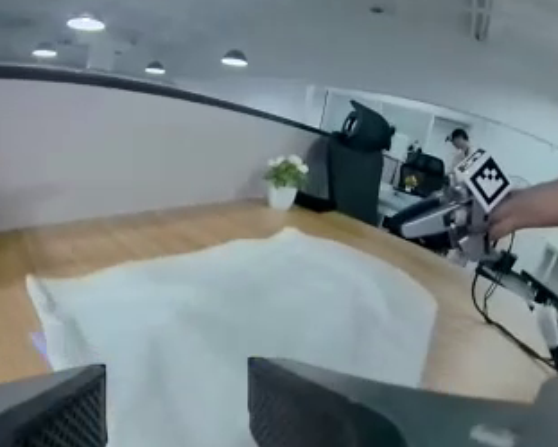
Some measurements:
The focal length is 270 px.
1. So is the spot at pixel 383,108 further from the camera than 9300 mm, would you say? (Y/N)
N.
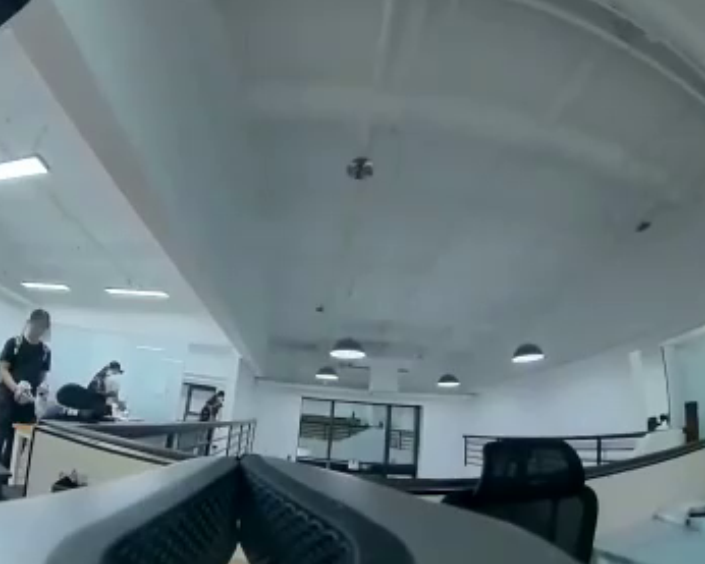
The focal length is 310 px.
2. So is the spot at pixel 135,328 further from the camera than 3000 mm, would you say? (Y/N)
Y.
